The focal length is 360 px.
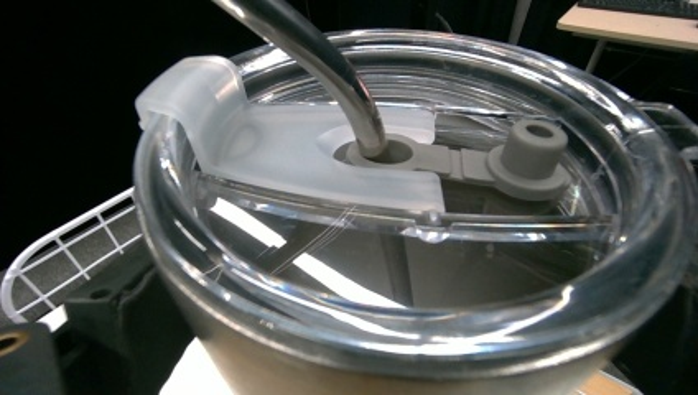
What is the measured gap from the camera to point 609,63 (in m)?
1.583

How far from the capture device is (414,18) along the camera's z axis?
1474mm

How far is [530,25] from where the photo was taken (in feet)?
5.427

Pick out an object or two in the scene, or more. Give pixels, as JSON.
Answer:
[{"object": "bent metal straw", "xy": [330, 66]}, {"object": "clear lid", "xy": [412, 173]}]

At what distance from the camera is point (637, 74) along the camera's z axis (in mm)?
1558
